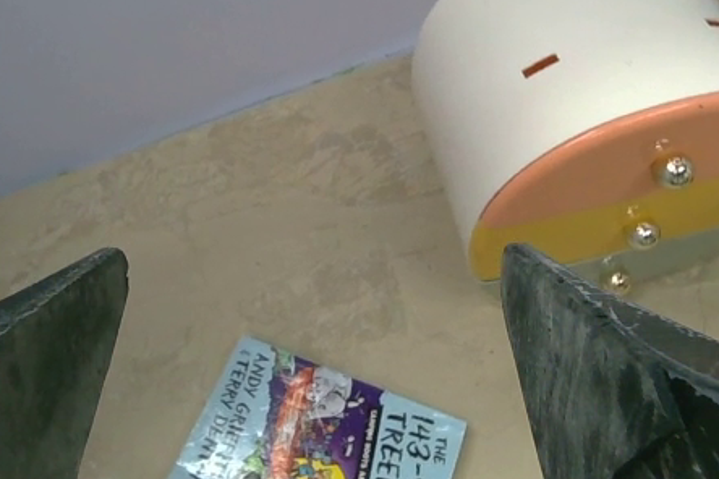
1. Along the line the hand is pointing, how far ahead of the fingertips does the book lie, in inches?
3.0in
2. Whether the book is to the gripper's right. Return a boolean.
false
